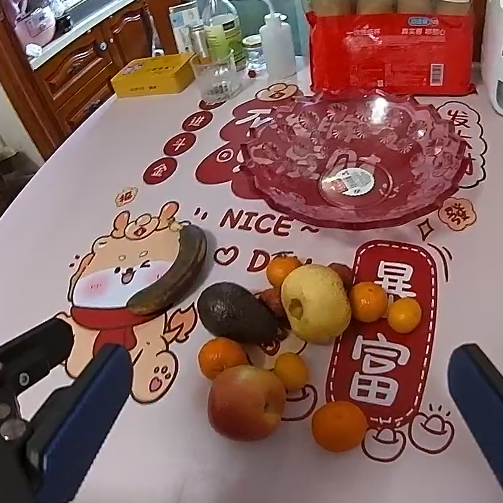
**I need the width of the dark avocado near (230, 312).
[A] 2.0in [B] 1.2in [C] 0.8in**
[A] 2.0in

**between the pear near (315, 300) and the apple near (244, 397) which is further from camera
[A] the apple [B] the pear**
[B] the pear

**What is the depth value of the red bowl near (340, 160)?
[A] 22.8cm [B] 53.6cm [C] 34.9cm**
[B] 53.6cm

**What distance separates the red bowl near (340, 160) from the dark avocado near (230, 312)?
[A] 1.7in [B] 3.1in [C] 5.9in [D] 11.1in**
[D] 11.1in

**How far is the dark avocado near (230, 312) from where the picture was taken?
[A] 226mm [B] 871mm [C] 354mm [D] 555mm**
[C] 354mm

